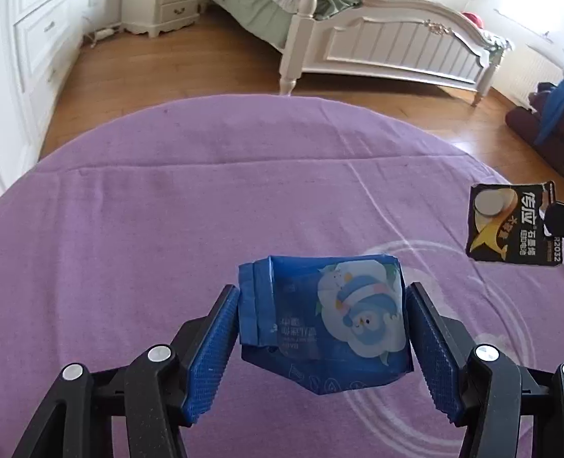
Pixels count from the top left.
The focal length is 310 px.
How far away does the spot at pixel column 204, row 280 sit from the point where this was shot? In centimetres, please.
16.1 centimetres
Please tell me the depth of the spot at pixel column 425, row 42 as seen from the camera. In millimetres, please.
1531 millimetres
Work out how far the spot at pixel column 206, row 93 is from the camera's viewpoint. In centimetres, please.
140.5 centimetres
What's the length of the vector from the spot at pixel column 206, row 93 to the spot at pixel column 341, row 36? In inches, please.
28.5 inches
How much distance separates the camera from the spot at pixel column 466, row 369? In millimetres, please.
66 millimetres
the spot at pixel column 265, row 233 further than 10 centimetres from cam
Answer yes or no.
yes
